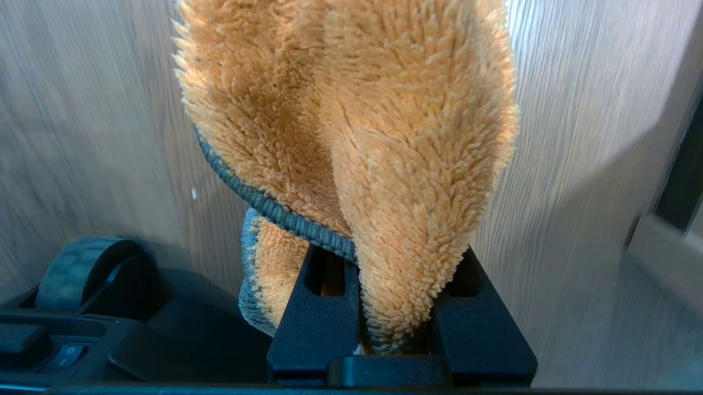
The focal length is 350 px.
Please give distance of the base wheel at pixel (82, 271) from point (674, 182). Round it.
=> Around 71 cm, point to point.
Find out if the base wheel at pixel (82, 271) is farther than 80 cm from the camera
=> No
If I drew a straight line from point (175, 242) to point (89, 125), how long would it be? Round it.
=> 18 cm or so.
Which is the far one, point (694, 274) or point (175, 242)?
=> Point (175, 242) sits farther back.
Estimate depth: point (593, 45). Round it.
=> Roughly 37 cm.
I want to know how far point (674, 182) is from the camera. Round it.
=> 43 cm.
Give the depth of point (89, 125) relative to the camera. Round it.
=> Point (89, 125) sits about 43 cm away.
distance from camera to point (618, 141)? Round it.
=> The depth is 41 cm.
